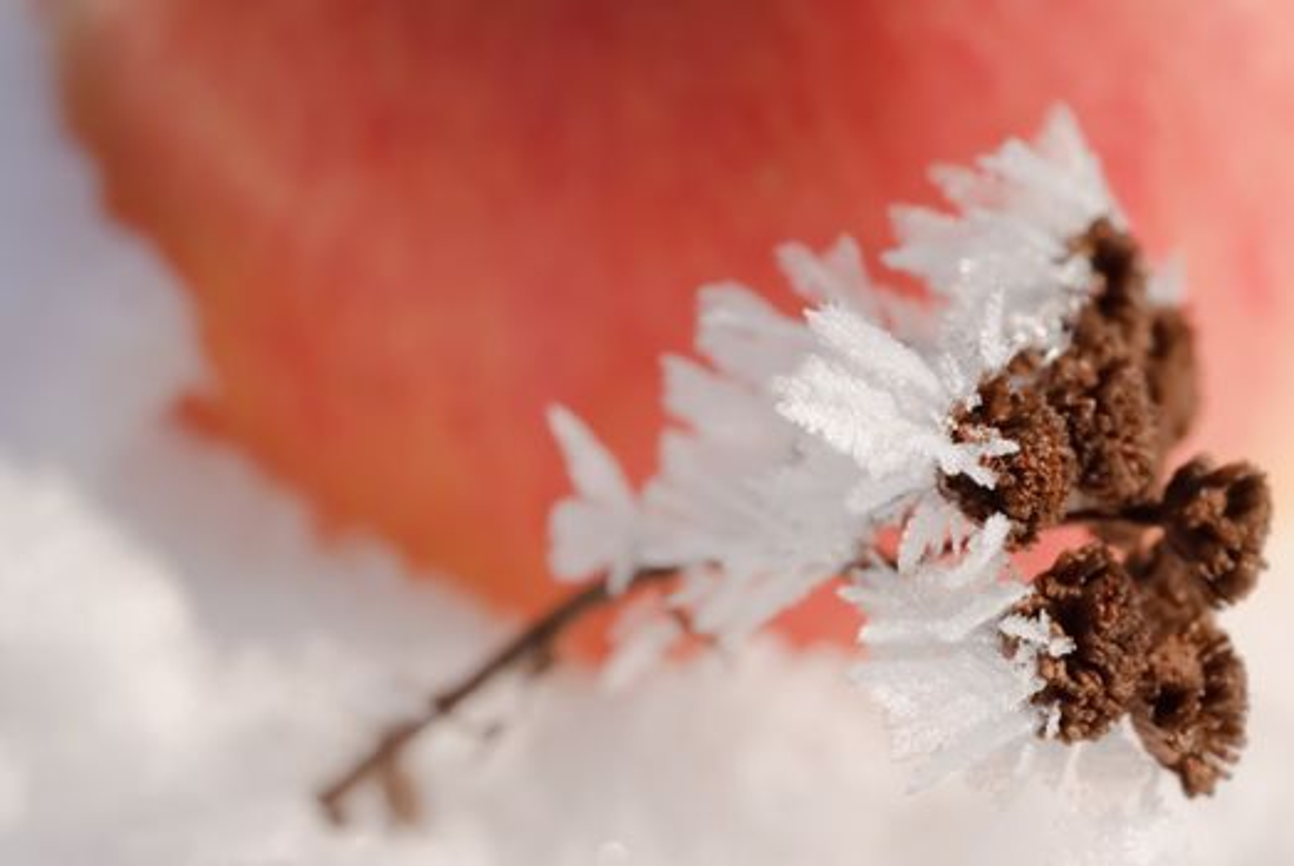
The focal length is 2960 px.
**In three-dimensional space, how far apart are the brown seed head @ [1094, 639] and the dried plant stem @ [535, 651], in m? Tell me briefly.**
Just about 0.019 metres.

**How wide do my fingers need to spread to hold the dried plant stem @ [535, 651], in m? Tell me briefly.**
Looks like 0.001 metres.

